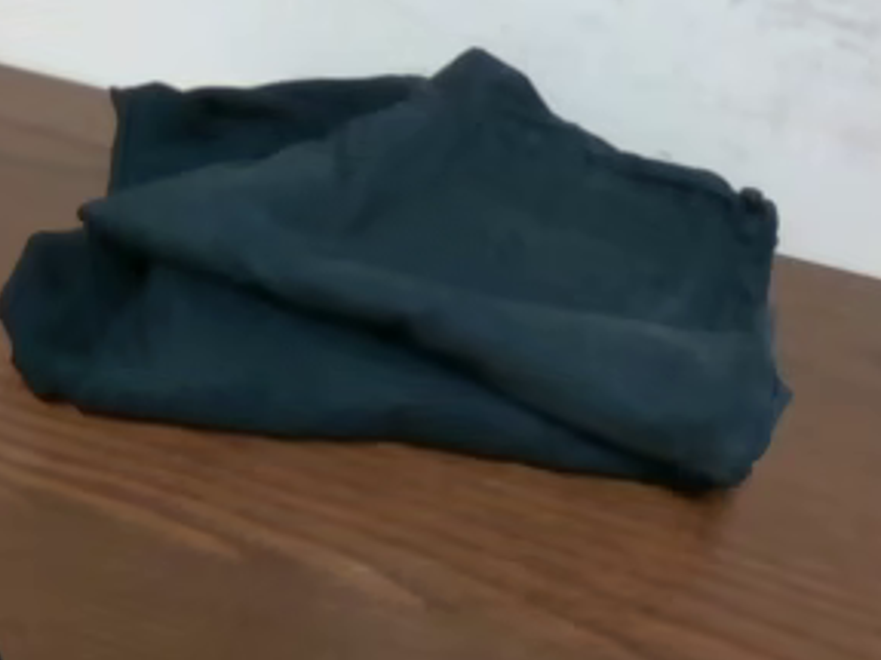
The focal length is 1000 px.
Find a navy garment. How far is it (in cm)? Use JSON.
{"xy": [336, 305], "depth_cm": 37.1}
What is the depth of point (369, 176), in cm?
45.3
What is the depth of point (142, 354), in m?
0.37
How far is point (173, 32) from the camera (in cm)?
59.7
